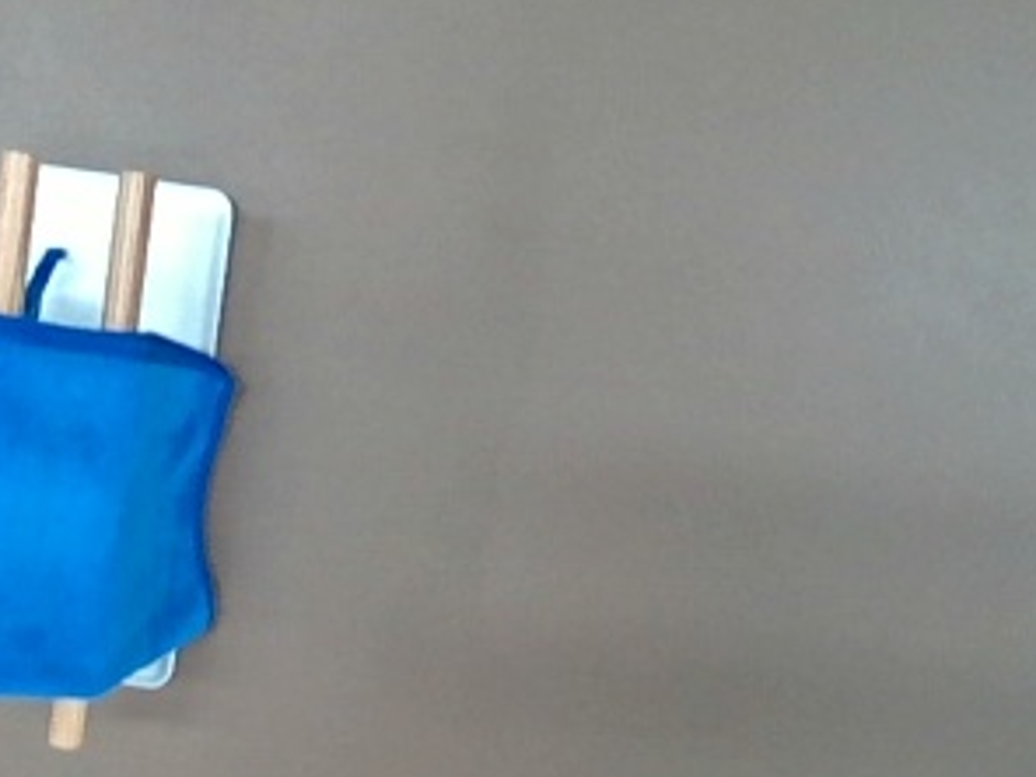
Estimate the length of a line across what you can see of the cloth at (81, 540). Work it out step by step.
True span ~ 14.8 cm
Edge pixels: (67, 694), (102, 335)
Apparent span = sqrt((102 - 67)**2 + (694 - 335)**2) = 361 px
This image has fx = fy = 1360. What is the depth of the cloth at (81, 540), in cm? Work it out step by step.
Depth = focal length * true span / apparent span = 1360 * 14.8 / 361 = 55.8 cm
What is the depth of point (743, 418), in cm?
65.4
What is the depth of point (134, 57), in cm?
63.5
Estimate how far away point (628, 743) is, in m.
0.677
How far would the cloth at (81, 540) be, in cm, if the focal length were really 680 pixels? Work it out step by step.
Depth = focal length * true span / apparent span = 680 * 14.8 / 361 = 27.9 cm
